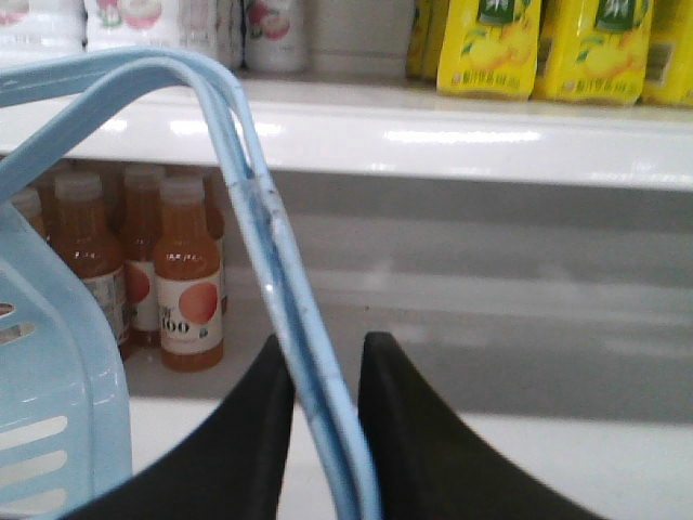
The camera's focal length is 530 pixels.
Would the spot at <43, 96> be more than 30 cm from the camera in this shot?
No.
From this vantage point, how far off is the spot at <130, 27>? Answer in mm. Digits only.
310
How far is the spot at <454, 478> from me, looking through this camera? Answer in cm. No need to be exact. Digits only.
7
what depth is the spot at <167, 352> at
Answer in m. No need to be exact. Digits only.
0.52
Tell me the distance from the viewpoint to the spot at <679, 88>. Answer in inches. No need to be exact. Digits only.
13
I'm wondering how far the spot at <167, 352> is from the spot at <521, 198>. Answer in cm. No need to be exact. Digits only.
42
